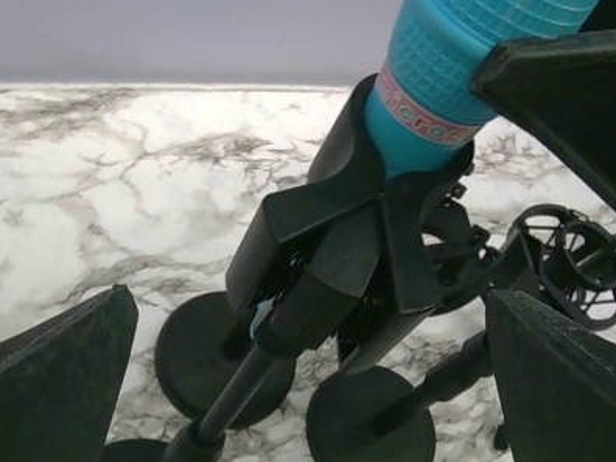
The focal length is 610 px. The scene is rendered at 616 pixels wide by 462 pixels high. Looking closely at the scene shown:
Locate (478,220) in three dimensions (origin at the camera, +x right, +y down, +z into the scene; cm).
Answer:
(19.3, -1.2, 67.9)

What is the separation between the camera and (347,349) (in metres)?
0.210

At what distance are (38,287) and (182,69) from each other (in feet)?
0.890

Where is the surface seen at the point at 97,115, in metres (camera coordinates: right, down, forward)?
(-0.194, -0.106, 0.572)

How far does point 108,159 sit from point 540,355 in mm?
497

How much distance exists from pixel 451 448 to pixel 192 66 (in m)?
0.441

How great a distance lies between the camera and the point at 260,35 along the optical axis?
0.621 m

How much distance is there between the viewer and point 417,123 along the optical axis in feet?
0.587

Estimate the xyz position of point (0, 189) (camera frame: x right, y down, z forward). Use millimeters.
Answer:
(-245, -34, 497)

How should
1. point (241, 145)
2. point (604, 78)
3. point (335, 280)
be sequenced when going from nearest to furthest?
point (604, 78), point (335, 280), point (241, 145)

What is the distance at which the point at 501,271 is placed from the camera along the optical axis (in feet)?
1.142

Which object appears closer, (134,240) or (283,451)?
(283,451)

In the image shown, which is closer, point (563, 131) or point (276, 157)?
point (563, 131)

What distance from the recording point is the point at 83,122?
0.562m

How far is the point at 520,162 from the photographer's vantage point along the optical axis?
0.768m

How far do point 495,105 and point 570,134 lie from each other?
23 millimetres

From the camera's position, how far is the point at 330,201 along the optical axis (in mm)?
185

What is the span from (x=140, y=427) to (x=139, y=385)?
30mm

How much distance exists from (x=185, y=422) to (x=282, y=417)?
2.91 inches

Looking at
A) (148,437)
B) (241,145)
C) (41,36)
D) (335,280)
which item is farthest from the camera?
(241,145)

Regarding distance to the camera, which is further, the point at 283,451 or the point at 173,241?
the point at 173,241

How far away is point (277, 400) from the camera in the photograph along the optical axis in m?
0.470

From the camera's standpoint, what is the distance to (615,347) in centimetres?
10.2
